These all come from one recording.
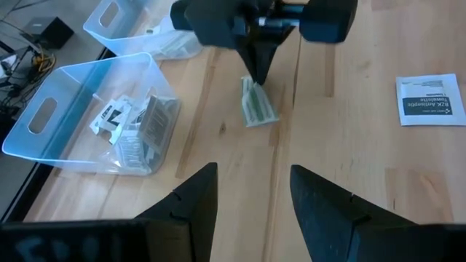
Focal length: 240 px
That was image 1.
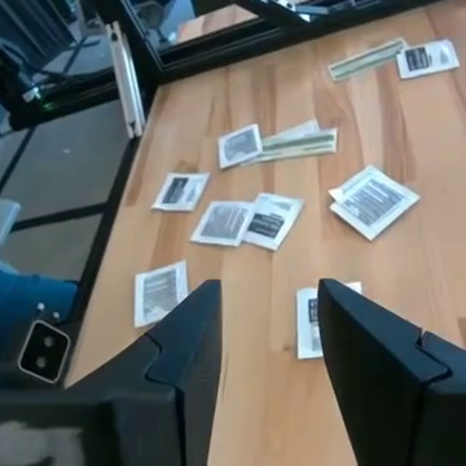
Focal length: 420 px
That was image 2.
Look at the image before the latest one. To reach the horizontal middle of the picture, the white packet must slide left.
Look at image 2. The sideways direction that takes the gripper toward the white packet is left.
